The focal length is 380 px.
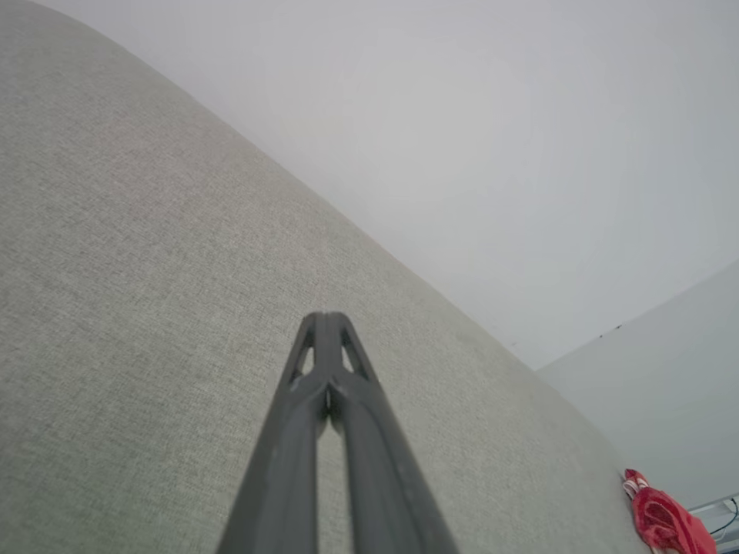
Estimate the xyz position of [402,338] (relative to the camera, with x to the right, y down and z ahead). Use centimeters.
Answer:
(2.6, 5.2, 32.7)

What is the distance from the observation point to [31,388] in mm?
127

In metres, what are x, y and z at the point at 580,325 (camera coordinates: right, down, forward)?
(0.422, 0.097, 0.808)

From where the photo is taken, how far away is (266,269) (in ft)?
0.855

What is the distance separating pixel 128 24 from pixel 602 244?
0.796 metres

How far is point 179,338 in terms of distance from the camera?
18.1 centimetres

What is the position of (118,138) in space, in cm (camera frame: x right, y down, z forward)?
(-18.2, -10.0, 24.5)

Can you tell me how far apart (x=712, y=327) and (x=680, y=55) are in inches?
22.11

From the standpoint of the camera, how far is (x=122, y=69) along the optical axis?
32.1cm

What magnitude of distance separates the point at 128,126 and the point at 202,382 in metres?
0.216

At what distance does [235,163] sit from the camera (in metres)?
0.338

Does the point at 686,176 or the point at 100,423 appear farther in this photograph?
the point at 686,176

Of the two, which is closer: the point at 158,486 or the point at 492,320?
the point at 158,486

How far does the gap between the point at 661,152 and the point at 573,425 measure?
0.410 meters

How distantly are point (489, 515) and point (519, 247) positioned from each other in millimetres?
504

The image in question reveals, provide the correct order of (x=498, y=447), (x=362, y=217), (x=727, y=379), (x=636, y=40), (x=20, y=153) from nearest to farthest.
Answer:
(x=20, y=153)
(x=498, y=447)
(x=636, y=40)
(x=362, y=217)
(x=727, y=379)

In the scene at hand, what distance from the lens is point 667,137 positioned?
1.813 feet

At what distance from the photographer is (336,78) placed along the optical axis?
50.4 cm

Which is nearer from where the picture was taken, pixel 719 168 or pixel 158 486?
pixel 158 486

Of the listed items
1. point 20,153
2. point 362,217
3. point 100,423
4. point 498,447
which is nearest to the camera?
point 100,423

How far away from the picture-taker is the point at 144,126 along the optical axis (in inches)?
10.97

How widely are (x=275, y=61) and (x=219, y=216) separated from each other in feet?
1.104

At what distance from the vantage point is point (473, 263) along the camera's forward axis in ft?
2.308
